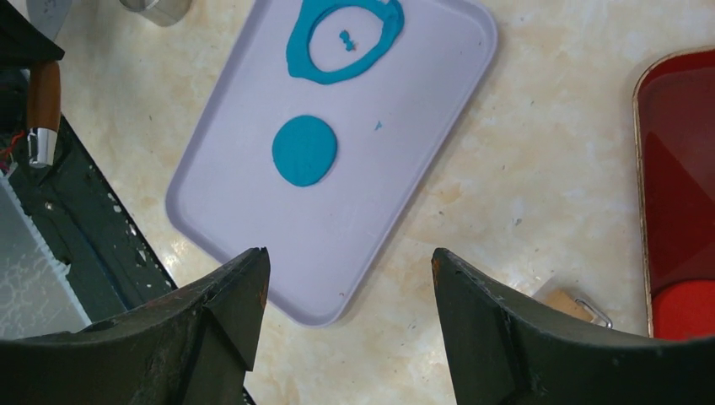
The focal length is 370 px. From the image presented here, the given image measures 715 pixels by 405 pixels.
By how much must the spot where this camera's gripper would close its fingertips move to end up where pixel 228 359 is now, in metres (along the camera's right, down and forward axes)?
(-0.033, 0.023, -0.046)

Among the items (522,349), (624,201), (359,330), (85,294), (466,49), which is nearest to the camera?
(522,349)

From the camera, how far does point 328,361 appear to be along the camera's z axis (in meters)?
0.337

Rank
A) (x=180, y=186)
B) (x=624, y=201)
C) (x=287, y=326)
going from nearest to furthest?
(x=624, y=201), (x=287, y=326), (x=180, y=186)

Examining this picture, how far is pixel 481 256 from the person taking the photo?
11.62 inches

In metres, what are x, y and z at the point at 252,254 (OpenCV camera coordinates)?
(-0.038, 0.018, 0.131)

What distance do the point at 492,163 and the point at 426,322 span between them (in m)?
0.144

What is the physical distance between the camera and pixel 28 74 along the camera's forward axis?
0.454m

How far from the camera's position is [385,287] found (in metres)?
0.320

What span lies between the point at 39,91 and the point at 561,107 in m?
0.481

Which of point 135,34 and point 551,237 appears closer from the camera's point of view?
point 551,237

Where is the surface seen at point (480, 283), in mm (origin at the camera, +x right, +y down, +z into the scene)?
(34, 22, 102)

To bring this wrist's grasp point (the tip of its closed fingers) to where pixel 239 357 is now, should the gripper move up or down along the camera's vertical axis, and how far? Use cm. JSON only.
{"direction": "down", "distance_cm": 2.7}

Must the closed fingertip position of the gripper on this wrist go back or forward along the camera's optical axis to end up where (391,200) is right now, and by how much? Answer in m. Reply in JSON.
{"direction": "forward", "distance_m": 0.168}

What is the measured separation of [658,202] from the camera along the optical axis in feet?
0.842

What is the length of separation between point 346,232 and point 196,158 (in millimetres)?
177

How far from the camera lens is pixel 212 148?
369mm

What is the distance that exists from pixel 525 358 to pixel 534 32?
0.288m

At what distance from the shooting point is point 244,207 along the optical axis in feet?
1.176

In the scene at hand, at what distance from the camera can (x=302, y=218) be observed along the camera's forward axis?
34.1 centimetres

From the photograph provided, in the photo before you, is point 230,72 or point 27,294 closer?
point 230,72

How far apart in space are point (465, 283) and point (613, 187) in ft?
0.748

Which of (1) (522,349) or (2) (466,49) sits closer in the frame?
(1) (522,349)

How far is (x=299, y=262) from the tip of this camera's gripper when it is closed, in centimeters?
20.4

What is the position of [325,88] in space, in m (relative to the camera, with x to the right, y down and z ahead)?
(-0.030, -0.106, 0.331)

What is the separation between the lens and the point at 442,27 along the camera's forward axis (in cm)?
30.1

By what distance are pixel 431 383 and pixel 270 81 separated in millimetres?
309
